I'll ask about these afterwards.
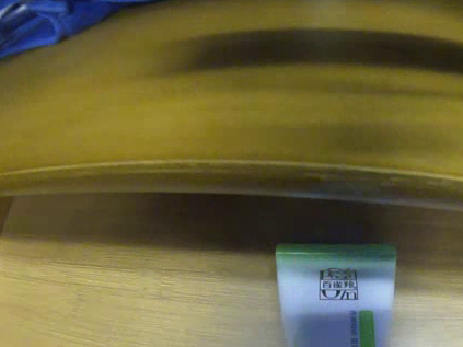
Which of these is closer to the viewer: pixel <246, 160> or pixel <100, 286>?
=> pixel <246, 160>
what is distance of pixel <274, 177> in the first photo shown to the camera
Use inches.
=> 3.4
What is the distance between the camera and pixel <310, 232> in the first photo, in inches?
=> 7.1
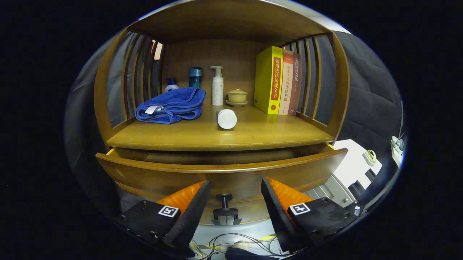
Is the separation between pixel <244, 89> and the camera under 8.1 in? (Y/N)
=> N
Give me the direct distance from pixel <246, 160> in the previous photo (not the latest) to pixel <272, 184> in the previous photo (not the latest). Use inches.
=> 0.4
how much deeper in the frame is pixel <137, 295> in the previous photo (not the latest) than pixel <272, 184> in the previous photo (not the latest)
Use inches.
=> 4.1
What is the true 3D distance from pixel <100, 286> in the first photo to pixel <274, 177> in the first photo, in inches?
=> 6.7
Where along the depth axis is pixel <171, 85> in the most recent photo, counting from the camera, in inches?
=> 15.3
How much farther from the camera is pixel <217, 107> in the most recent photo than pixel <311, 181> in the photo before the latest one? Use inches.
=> 13.3
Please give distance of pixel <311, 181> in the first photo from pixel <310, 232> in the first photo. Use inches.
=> 4.1
